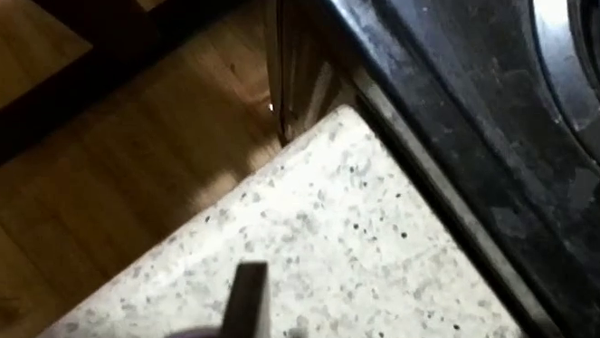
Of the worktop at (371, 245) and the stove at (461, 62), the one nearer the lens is the stove.
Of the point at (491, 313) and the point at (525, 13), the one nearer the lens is the point at (525, 13).
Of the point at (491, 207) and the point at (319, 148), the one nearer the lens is the point at (491, 207).
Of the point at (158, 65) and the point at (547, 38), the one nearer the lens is the point at (547, 38).
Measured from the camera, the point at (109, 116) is 110.8 cm away.
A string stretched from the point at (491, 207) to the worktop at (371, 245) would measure 6.4 cm.
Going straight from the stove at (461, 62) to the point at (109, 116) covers 94.2 cm.
